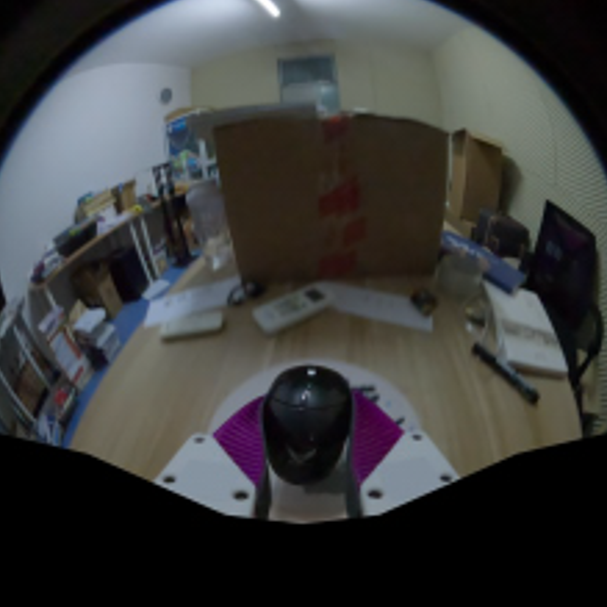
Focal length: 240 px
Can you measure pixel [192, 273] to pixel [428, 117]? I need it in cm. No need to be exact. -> 401 cm
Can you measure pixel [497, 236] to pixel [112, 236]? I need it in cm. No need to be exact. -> 353 cm
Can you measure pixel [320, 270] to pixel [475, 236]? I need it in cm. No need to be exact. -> 171 cm
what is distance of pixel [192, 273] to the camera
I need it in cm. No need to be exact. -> 57 cm
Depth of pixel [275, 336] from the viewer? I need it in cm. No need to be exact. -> 36 cm
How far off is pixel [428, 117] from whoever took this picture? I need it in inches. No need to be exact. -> 97 in
